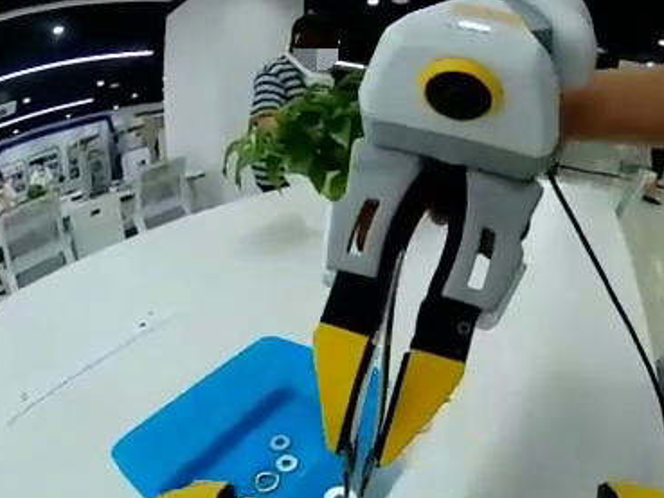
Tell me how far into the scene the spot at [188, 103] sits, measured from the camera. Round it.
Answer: 319 cm
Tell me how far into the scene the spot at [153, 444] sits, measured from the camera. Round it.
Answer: 22 cm
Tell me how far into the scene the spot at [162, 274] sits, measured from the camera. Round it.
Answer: 66 cm
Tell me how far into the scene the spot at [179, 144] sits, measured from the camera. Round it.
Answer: 331 cm
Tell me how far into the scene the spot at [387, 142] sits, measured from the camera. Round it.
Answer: 16 cm
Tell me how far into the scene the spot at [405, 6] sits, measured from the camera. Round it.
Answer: 379 cm
